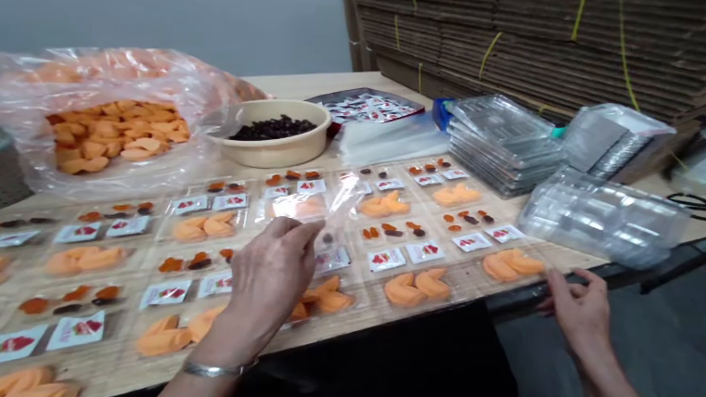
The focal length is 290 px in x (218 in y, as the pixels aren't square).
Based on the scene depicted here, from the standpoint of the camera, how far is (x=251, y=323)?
253 millimetres

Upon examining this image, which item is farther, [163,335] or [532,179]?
[532,179]

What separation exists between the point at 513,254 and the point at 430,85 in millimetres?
792

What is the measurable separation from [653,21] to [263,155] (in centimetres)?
69.6

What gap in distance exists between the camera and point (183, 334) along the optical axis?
338 mm

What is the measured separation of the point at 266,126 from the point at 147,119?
9.97 inches

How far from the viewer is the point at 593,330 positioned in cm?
25.3

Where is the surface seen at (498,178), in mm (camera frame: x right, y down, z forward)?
(264, -48, 491)

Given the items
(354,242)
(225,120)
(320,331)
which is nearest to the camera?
(320,331)

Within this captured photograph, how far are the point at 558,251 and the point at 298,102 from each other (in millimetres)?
676

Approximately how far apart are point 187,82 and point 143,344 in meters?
0.540

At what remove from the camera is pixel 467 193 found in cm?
50.6

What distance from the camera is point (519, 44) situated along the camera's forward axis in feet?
1.854

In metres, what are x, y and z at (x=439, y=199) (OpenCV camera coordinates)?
(0.157, 0.002, 0.504)

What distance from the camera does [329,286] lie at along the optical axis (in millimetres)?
372

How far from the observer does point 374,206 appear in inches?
19.61

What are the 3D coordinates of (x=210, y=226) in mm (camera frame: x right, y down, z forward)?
(-209, 59, 496)

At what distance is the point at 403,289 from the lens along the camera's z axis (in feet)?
1.132

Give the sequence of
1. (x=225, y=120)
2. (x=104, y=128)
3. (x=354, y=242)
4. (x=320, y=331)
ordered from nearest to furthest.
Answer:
(x=320, y=331)
(x=354, y=242)
(x=225, y=120)
(x=104, y=128)

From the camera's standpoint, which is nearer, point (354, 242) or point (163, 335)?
point (163, 335)

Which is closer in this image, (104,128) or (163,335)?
(163,335)

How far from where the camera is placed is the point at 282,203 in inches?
20.62

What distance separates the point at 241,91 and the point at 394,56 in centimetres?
53.7
